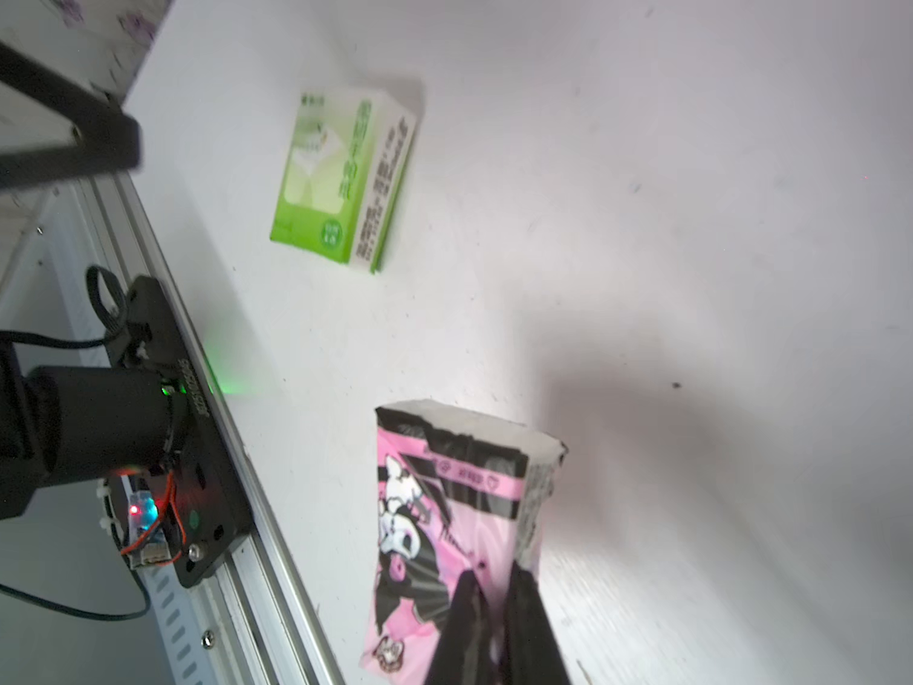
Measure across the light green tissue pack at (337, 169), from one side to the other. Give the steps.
Real size ~ 5.3 cm
Opposite edges: (289, 157), (397, 186)
Size in pixels = sqrt((397 - 289)**2 + (186 - 157)**2) = 112 px
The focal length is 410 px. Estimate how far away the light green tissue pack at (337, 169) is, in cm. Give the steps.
Distance = focal length * real size / size in pixels = 410 * 5.3 / 112 = 19.4 cm
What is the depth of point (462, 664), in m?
0.068
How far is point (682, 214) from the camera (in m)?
0.143
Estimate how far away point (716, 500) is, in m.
0.135
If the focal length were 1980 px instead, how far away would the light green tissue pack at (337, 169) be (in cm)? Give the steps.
Distance = focal length * real size / size in pixels = 1980 * 5.3 / 112 = 93.7 cm
